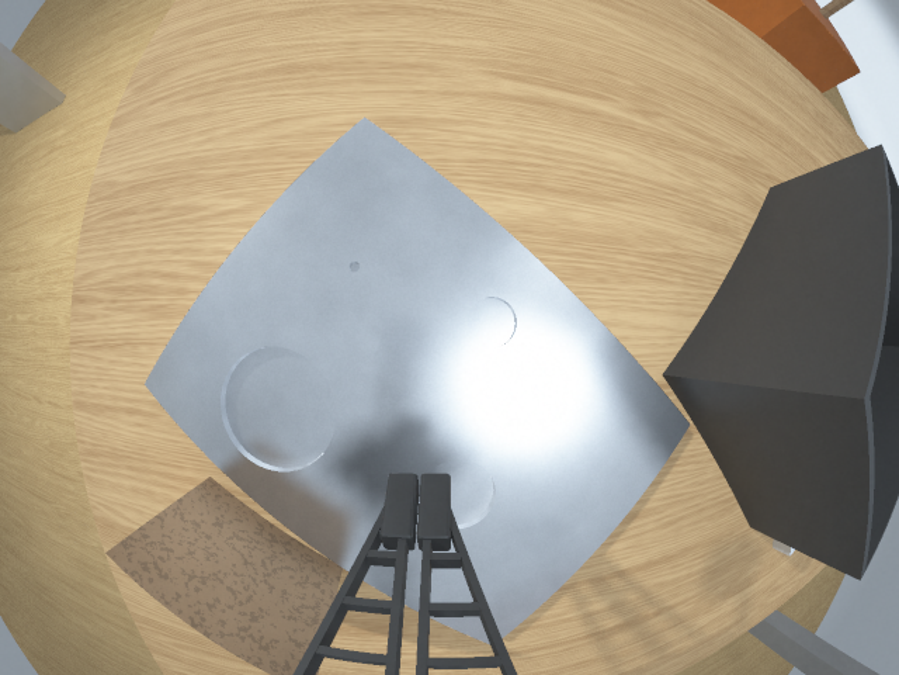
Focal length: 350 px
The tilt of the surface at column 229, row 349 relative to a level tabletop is 0°.
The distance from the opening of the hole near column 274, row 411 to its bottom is 0.4 centimeters.
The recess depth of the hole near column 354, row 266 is 0.4 centimeters.
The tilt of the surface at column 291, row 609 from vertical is 0°.
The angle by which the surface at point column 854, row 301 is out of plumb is 0°.
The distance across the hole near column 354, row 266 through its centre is 0.4 centimeters.
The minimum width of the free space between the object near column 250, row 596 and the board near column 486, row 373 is 0.6 centimeters.
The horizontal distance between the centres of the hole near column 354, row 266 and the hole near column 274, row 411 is 6.4 centimeters.
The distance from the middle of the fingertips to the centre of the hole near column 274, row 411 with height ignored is 5.7 centimeters.
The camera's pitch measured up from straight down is 7°.
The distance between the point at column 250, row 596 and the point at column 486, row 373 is 12.2 centimeters.
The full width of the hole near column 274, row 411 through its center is 5.0 centimeters.
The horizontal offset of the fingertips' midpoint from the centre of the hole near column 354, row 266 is 7.1 centimeters.
